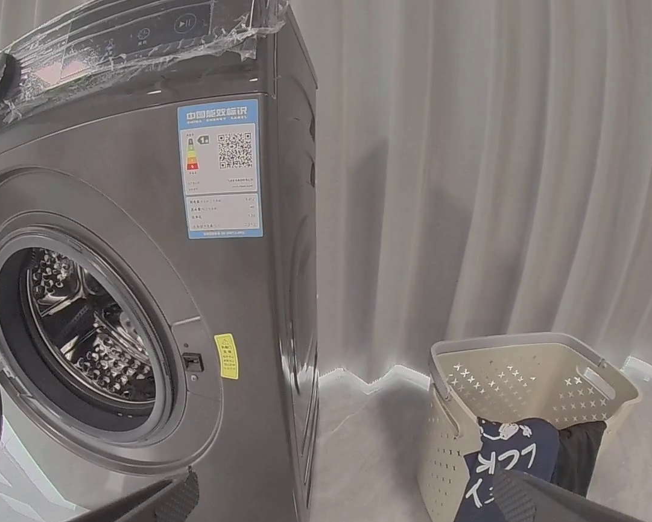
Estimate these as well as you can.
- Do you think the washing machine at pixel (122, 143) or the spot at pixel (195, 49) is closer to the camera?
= spot at pixel (195, 49)
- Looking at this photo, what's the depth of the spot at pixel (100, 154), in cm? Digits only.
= 24.8
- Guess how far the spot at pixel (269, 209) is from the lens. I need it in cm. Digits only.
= 26.2
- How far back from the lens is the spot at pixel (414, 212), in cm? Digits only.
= 85.9
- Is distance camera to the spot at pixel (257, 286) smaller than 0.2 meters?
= nope
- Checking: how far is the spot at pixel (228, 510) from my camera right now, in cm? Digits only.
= 39.4
